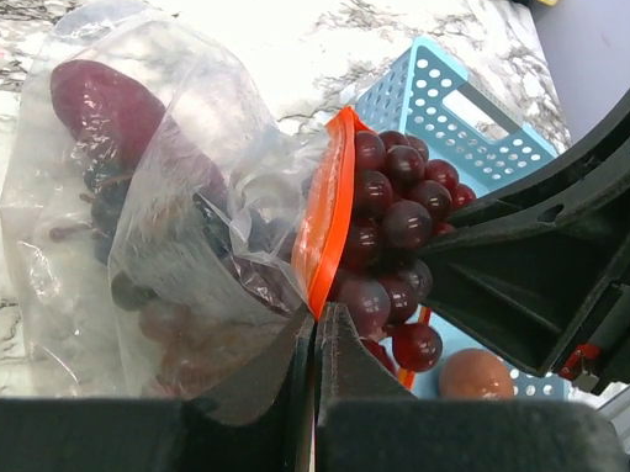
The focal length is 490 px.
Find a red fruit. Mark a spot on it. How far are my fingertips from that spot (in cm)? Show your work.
Where the fingertips would meet: pixel (320, 314), depth ≈ 14.9 cm
Red fruit: pixel (110, 112), depth ≈ 24.9 cm
Ahead = object depth - fingertip depth = 24.9 - 14.9 = 10.0 cm
Right of the fingertips ≈ -11.4 cm
Down from the fingertips ≈ -9.2 cm
Distance = √(ahead² + right² + down²) = √(10.0² + (-11.4)² + (-9.2)²) = 17.7 cm
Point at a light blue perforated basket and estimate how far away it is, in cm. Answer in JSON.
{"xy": [428, 99], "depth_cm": 42.9}
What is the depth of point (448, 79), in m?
0.413
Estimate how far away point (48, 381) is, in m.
0.245
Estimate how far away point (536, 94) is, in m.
0.687
